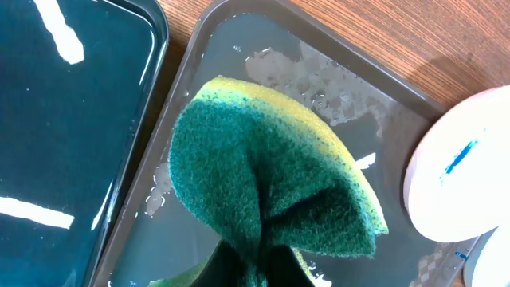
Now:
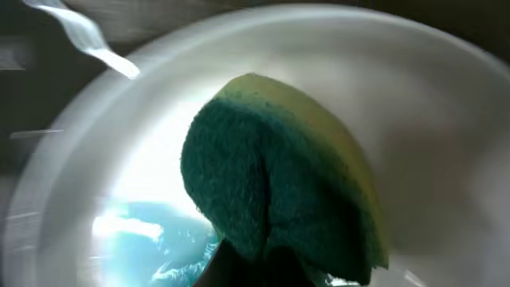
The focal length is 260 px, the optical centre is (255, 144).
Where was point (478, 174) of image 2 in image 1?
[372, 175]
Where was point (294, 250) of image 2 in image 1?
on the gripper
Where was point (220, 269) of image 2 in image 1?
on the gripper
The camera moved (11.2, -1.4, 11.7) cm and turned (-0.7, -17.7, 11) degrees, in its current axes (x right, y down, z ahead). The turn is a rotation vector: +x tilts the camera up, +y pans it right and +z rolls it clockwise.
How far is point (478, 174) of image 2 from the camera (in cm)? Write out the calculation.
Match in image 1: (372, 175)
Lens distortion: small
Corrected for the turn = (372, 175) rotated by (0.7, 17.7, -11) degrees = (493, 141)
Disparity in y = 141 - 174 = -33 px
Pixels from centre = 141 - 144 = -3 px
Depth = (focal length * move down - pixels from centre * move ahead) / disparity = (260 * (-1.4) - (-3) * 11.7) / (-33) = (-364 - (-35.1)) / (-33) = -328.9 / (-33) = 10.0 cm
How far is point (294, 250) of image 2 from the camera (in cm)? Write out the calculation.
Match in image 1: it moves with the camera, so can't triangulate
Depth: about 8.0 cm
